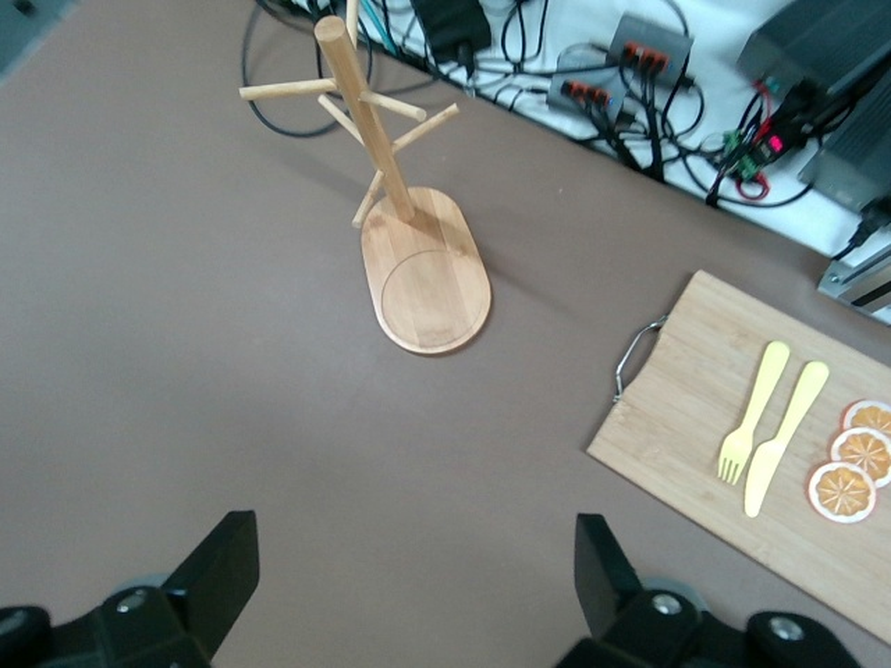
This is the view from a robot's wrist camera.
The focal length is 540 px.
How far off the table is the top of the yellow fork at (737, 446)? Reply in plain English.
Its top is 2.6cm up.
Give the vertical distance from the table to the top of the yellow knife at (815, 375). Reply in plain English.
Its top is 2.6cm up.
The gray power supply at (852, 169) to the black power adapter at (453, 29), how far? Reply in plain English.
Estimated: 51.2cm.
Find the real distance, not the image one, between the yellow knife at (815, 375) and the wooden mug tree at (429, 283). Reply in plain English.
Estimated: 41.9cm.
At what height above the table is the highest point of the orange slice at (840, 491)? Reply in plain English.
It reaches 2.5cm.
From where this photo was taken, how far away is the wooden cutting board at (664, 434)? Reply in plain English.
Somewhere near 55.2cm.
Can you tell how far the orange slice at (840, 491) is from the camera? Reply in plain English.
Depth: 51.2cm.
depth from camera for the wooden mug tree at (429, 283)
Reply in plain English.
Close to 63.8cm.
